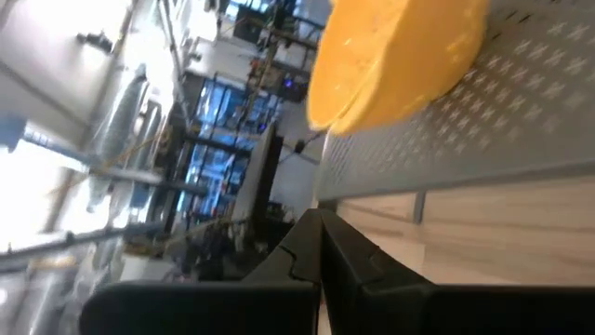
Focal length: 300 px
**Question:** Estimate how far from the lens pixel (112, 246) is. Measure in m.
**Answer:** about 4.61 m

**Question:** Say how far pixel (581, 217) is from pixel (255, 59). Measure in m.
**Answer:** about 5.01 m

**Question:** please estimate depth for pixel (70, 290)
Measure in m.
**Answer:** about 4.07 m

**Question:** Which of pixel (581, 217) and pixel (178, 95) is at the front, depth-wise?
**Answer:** pixel (581, 217)

